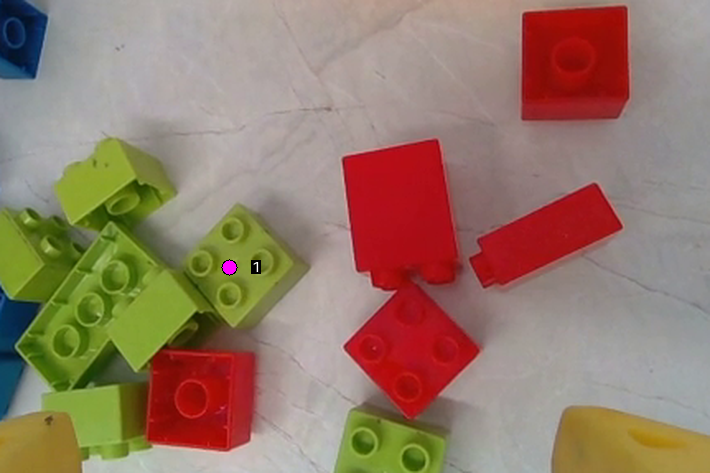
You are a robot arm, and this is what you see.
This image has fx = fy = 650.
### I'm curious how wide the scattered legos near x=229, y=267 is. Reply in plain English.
The width across the scattered legos near x=229, y=267 works out to 34 millimetres.

